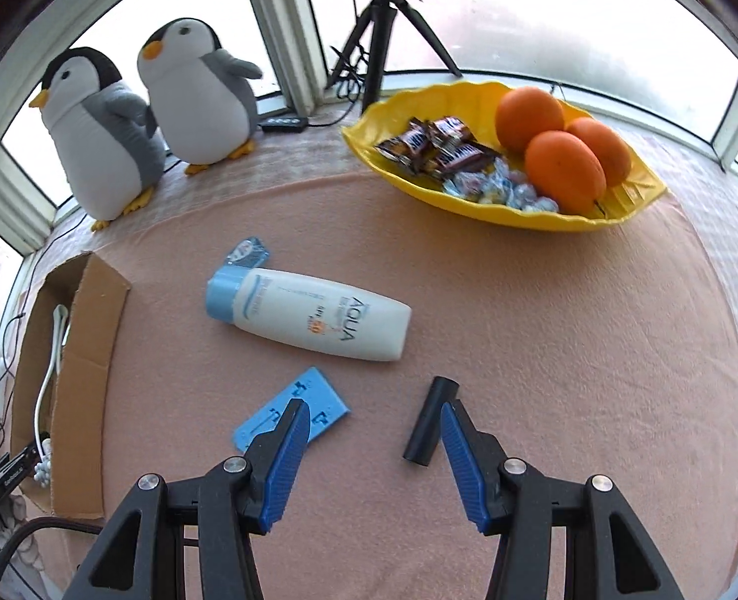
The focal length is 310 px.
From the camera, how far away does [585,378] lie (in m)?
0.165

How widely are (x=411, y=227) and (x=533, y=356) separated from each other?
13.3 centimetres

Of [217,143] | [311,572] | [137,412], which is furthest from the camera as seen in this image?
[217,143]

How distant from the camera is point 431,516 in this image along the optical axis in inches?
5.63

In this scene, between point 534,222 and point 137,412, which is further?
point 137,412

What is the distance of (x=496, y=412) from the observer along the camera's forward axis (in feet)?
0.545

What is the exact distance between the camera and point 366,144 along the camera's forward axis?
0.232 metres

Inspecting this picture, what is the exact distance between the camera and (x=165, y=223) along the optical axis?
29.6 cm

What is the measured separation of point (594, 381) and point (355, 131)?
0.264 m

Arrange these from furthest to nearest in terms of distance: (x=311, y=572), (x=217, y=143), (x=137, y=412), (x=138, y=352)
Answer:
(x=217, y=143)
(x=138, y=352)
(x=137, y=412)
(x=311, y=572)

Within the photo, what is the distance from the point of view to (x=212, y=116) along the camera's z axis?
0.891 feet

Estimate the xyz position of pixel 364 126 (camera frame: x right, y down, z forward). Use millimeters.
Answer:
(-4, -152, 239)

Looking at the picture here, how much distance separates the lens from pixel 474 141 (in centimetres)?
26.3

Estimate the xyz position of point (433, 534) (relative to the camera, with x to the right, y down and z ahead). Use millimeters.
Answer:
(37, 134, 137)

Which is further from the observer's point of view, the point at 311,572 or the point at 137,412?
the point at 137,412

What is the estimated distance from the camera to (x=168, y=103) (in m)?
0.243

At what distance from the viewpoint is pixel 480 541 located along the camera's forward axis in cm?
13.0

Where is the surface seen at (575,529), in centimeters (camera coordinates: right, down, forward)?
(5.6, 6.1, 5.1)

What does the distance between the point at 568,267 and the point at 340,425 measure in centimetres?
20.5

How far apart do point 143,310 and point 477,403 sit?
30.1 cm

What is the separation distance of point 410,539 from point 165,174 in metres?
0.520

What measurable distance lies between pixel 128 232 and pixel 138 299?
0.142m

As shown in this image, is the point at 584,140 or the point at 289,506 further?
the point at 584,140
